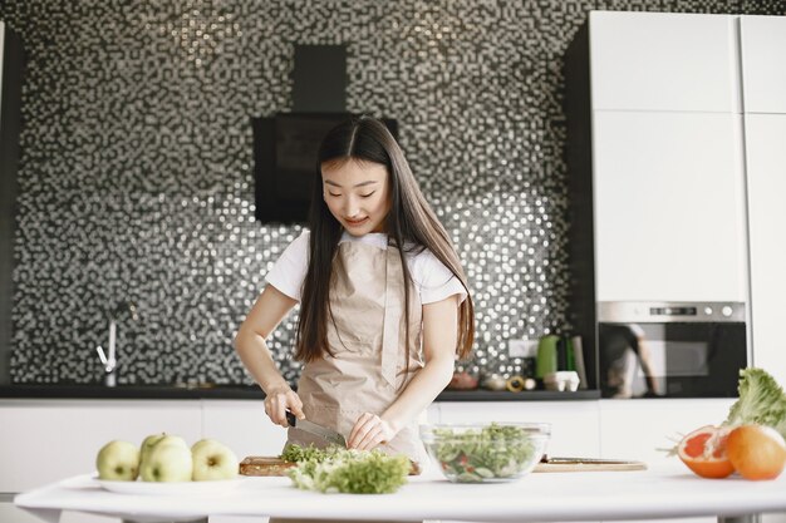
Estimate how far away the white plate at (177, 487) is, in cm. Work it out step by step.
Endpoints: (99, 486), (240, 485)
True size: about 19.8 cm
Size in pixels = sqrt((240 - 99)^2 + (486 - 485)^2) = 141 px
Focal length: about 970 px
Distance from the camera = focal length * true size / size in pixels = 970 * 19.8 / 141 = 136.2 cm
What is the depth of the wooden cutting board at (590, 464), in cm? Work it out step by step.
Endpoints: (537, 464), (646, 465)
True size: about 19.5 cm
Size in pixels = sqrt((646 - 537)^2 + (465 - 464)^2) = 109 px
Distance from the camera = focal length * true size / size in pixels = 970 * 19.5 / 109 = 173.5 cm
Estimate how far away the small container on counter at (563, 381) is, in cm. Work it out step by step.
Endpoints: (543, 381), (580, 381)
True size: about 13.6 cm
Size in pixels = 580 - 543 = 37 px
Distance from the camera = focal length * true size / size in pixels = 970 * 13.6 / 37 = 356.5 cm
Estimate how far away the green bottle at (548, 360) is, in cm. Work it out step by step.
Endpoints: (546, 334), (545, 378)
True size: about 17.4 cm
Size in pixels = sqrt((546 - 545)^2 + (378 - 334)^2) = 44 px
Distance from the camera = focal length * true size / size in pixels = 970 * 17.4 / 44 = 383.6 cm
